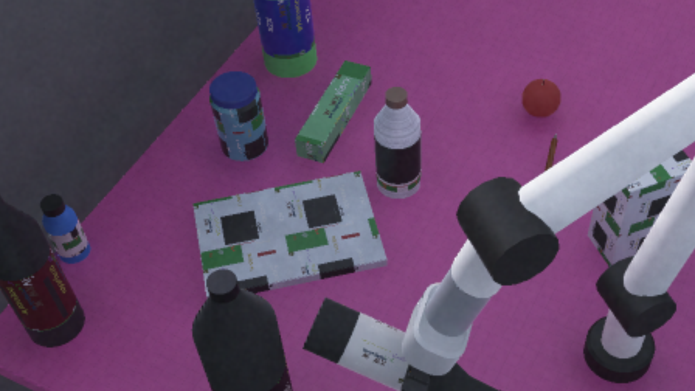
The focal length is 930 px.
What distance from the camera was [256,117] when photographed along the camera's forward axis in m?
1.38

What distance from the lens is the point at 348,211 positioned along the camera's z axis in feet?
4.40

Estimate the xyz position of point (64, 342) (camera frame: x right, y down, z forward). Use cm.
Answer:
(-37.3, 19.4, 123.6)

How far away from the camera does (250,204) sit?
4.466 ft

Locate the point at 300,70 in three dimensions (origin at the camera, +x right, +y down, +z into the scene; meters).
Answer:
(-0.077, -0.203, 1.548)

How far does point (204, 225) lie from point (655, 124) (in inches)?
28.52

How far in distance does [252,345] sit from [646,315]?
446mm

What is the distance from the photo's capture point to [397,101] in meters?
1.25

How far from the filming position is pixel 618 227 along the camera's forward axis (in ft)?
3.95

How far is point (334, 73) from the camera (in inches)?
61.24

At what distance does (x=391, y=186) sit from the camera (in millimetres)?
1352

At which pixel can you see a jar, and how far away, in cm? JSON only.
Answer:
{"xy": [238, 115], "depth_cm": 135.9}

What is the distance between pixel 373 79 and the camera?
1.54m
